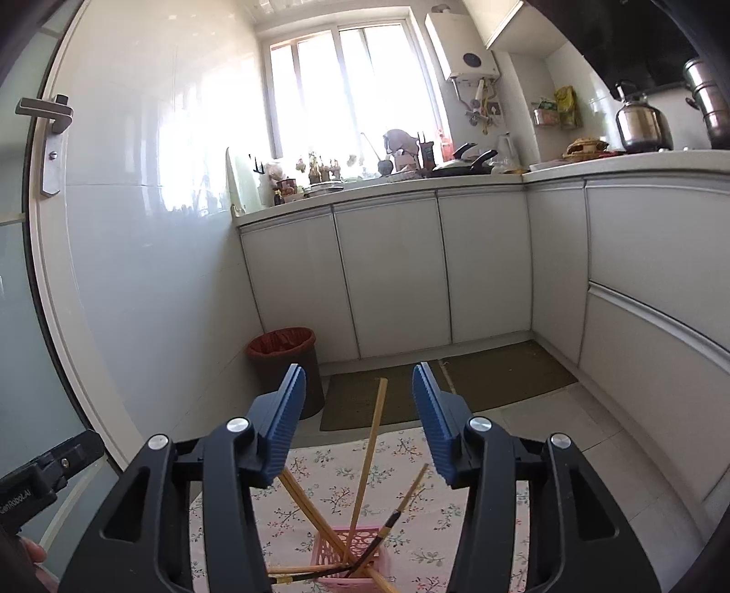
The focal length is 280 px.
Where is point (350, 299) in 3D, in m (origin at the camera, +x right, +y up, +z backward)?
(-0.040, 0.007, -1.125)

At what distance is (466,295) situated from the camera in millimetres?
1100

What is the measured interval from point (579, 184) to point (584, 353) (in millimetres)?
561

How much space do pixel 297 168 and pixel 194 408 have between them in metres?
1.40

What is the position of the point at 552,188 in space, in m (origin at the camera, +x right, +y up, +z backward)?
(0.681, 0.403, -0.767)

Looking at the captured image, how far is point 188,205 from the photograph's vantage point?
72.2cm

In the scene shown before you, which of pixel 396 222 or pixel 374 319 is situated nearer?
pixel 396 222

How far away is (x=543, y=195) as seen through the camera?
33.01 inches

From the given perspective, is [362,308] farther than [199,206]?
Yes

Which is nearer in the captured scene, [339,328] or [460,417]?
[460,417]

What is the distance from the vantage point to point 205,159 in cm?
81.0

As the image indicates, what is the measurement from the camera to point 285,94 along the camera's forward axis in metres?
1.45

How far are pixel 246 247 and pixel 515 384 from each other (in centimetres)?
119.8

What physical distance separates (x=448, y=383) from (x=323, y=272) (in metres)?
0.66

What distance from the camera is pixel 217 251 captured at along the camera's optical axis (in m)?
0.89

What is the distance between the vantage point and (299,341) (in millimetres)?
1097

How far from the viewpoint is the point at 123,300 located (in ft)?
1.48

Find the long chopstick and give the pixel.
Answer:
[371, 449]
